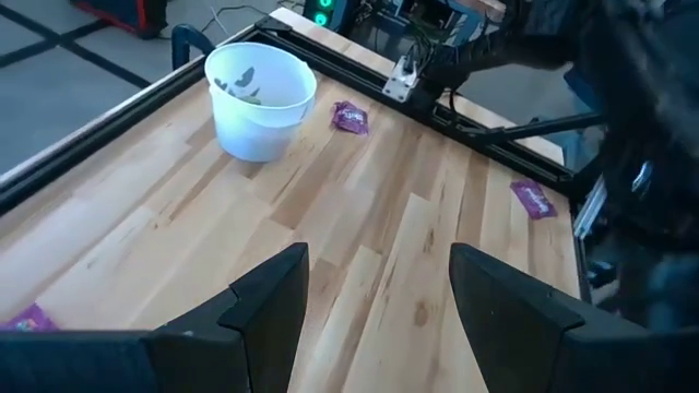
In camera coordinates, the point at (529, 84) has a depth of 3.006 metres.
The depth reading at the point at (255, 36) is 0.715 metres.
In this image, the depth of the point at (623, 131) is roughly 0.246 metres.
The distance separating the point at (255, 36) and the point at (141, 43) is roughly 1.618 metres.
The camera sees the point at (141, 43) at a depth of 1.913 metres.
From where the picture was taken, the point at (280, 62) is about 0.528 metres away.
